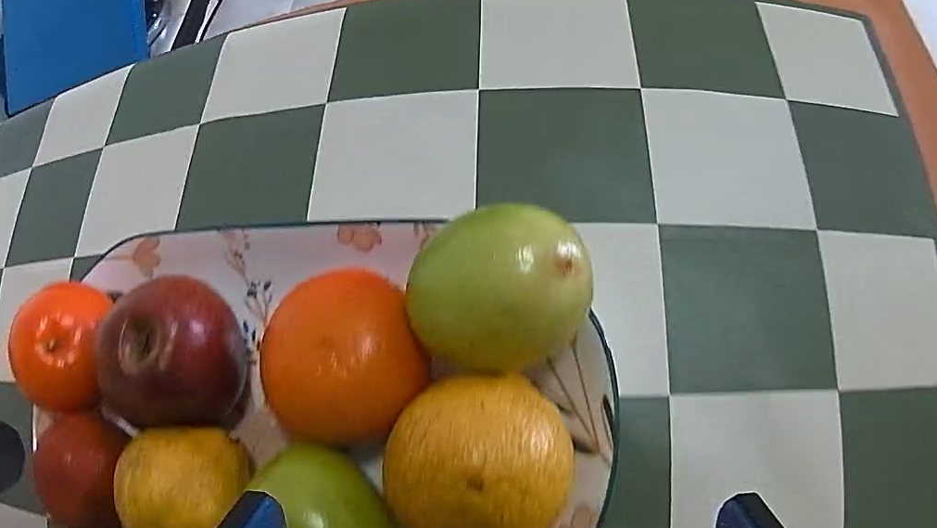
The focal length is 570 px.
**Question:** From the viewpoint of someone facing the lens, which side is the big green apple at column 497, row 286 on when compared to the red apple at column 168, row 349, right or left?
**Answer:** left

**Question:** Suppose the red apple at column 168, row 349 is dragged straight away from the big green apple at column 497, row 286. Which way does it move in the camera's view, left or right?
**Answer:** left

